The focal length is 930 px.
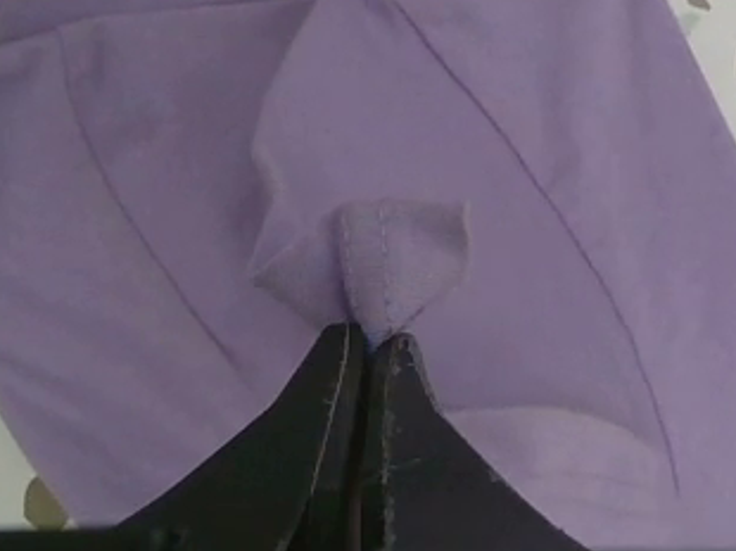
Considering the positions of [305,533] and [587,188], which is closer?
[305,533]

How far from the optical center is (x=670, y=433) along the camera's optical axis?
307 millimetres

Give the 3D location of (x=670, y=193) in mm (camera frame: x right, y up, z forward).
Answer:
(101, 27, 303)

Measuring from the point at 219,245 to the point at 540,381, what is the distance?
112 millimetres

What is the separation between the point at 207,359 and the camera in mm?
299

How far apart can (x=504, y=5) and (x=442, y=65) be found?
0.090 ft

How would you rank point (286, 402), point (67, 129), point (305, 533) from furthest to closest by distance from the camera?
point (67, 129), point (286, 402), point (305, 533)

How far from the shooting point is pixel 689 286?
305 millimetres

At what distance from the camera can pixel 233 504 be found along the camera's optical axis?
0.084 meters

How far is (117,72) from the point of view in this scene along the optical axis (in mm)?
288

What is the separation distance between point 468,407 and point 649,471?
6.6 cm

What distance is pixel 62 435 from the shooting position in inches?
11.70

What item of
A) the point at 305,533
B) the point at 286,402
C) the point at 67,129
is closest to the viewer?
the point at 305,533

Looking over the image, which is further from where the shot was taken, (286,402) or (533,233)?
(533,233)

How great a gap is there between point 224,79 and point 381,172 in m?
0.058

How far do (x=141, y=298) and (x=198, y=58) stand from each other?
0.254 ft

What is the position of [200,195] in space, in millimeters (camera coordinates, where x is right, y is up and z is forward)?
(-52, 25, 294)

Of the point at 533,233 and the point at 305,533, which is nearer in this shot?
the point at 305,533

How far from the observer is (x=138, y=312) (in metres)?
0.296

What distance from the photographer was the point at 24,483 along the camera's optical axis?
0.299 m

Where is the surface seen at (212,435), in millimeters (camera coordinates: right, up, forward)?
(-49, -50, 300)

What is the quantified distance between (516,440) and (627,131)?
107 millimetres

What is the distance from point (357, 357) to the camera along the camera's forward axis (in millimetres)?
131
